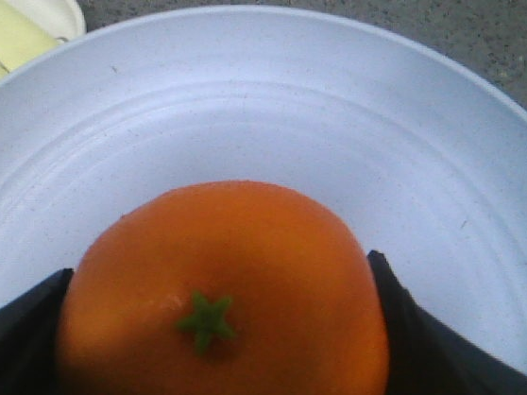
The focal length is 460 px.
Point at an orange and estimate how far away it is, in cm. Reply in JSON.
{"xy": [288, 380], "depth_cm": 7.8}
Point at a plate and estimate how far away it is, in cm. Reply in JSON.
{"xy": [326, 106], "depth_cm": 16.7}
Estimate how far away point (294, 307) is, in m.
0.08
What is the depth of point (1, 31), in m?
0.19
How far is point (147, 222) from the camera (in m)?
0.09
